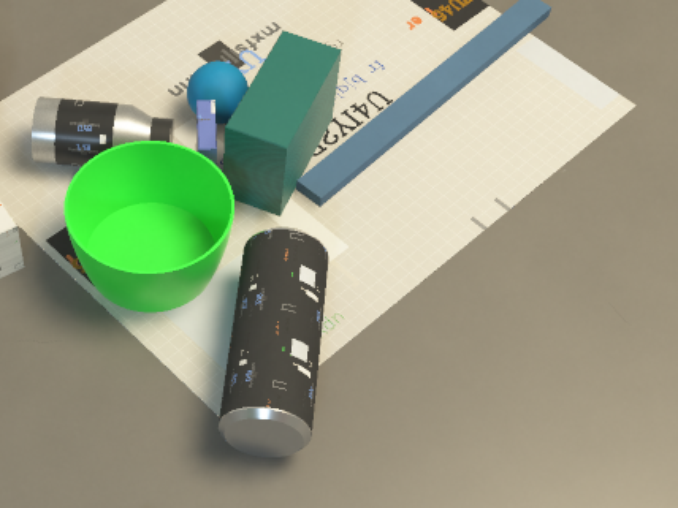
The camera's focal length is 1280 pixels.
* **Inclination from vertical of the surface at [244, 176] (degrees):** 0
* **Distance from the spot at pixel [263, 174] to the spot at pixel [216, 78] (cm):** 8.5
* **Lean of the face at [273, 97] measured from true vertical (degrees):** 90
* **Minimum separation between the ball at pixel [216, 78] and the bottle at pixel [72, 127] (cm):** 2.1
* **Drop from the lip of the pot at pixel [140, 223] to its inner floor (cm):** 5.0
